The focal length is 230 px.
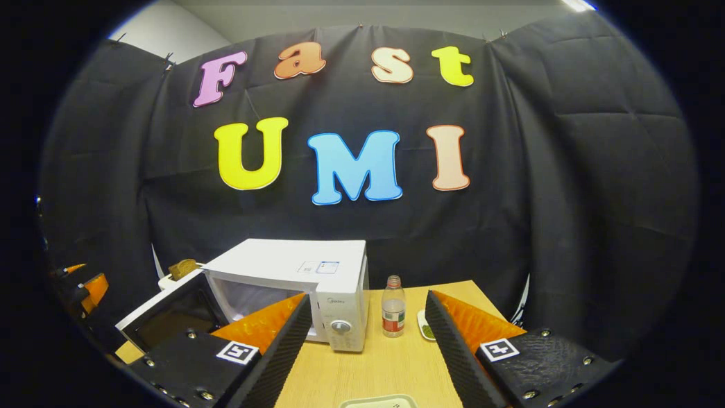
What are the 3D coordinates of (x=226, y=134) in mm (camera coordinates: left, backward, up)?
(594, -803, 340)

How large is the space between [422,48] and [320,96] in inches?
22.97

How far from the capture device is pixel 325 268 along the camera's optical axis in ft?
1.630

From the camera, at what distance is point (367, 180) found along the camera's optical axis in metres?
0.877

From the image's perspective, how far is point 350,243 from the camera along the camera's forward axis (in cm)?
68.1

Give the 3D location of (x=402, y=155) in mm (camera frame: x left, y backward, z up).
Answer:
(-160, -863, 221)

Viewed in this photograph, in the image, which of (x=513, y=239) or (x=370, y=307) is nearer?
(x=370, y=307)

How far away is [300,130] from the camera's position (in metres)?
0.843

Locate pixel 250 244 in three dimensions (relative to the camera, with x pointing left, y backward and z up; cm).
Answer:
(36.3, -65.3, -14.9)

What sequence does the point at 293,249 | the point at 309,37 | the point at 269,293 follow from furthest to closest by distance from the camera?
the point at 309,37, the point at 293,249, the point at 269,293

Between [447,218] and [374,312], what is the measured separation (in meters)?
0.519

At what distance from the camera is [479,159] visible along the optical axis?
2.814ft

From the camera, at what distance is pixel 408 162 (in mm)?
866

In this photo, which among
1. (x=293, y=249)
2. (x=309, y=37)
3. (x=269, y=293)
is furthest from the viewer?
(x=309, y=37)

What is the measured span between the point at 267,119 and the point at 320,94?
9.89 inches

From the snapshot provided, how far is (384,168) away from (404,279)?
54.2 cm

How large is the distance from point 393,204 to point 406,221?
0.319ft

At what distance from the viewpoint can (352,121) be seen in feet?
2.773

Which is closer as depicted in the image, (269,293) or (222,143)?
(269,293)

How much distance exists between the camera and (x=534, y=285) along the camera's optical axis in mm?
670

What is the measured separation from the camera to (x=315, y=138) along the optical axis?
84.3 centimetres

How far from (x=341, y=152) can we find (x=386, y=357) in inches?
31.38

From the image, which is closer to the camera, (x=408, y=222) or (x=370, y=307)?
(x=370, y=307)
